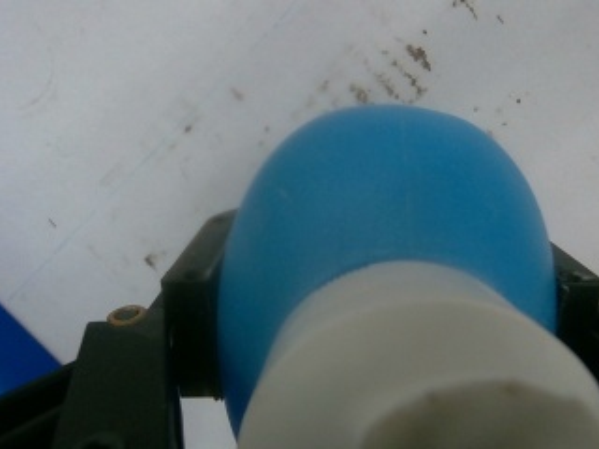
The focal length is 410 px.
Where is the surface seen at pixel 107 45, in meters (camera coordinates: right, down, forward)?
(-0.099, -0.093, 0.215)

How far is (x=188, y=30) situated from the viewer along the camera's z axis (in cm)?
21.0

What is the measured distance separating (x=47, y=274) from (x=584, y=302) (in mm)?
256

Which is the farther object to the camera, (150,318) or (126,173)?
(126,173)

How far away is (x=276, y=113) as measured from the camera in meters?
0.213

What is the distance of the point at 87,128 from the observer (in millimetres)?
223

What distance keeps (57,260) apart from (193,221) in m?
0.083

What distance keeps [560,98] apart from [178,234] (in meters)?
0.214

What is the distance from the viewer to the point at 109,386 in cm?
6.7

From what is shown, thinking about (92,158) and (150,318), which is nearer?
(150,318)

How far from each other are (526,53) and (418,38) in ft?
0.183

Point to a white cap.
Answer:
[394,281]

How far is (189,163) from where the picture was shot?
22.1 centimetres

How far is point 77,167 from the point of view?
8.91 inches

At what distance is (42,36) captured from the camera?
0.713 ft

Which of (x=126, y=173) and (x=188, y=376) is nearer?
(x=188, y=376)

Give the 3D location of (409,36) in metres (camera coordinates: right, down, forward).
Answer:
(0.056, -0.095, 0.202)

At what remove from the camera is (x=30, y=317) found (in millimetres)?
243
